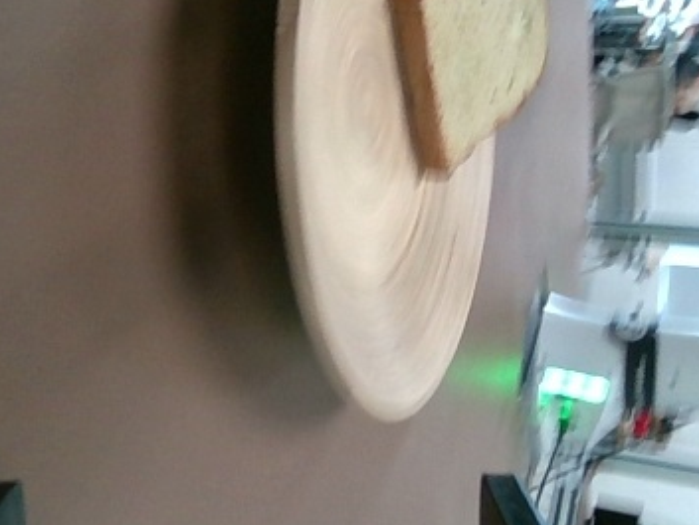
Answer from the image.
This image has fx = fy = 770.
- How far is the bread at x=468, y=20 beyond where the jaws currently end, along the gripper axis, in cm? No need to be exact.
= 28
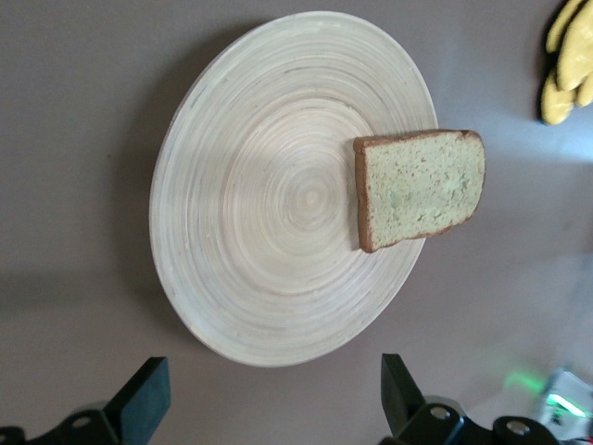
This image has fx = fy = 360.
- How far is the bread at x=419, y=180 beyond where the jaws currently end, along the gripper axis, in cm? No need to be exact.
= 20
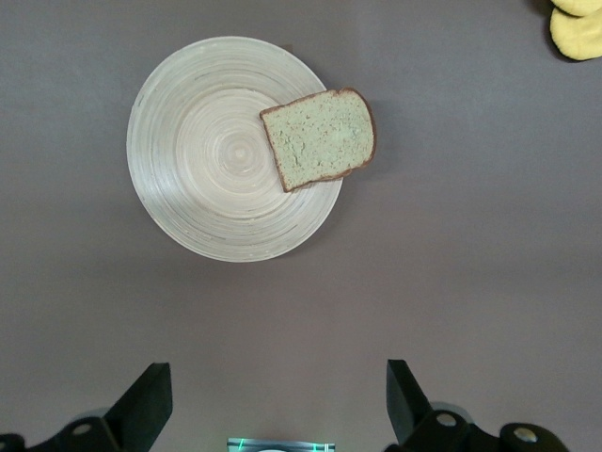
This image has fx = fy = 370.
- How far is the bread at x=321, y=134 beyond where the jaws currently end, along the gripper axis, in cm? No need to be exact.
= 33
